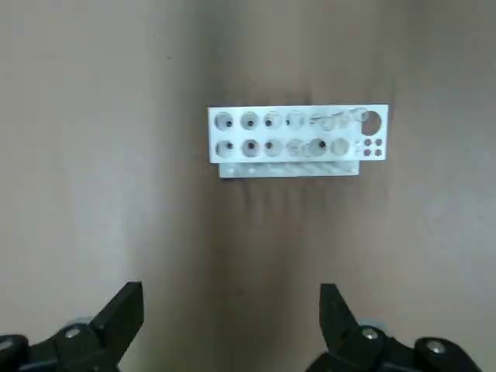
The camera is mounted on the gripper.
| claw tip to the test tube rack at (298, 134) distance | 10.2 in. |
